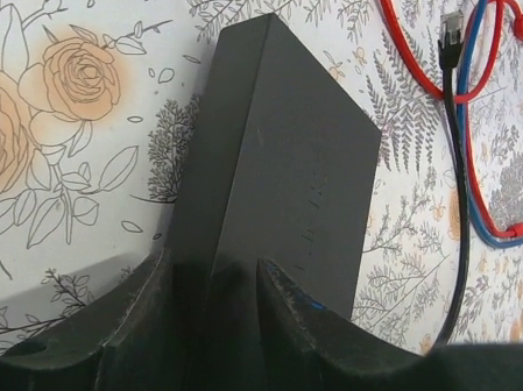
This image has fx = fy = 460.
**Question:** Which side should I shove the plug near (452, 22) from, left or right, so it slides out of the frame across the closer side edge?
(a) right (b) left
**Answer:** b

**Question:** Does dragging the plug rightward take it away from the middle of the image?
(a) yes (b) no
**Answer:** a

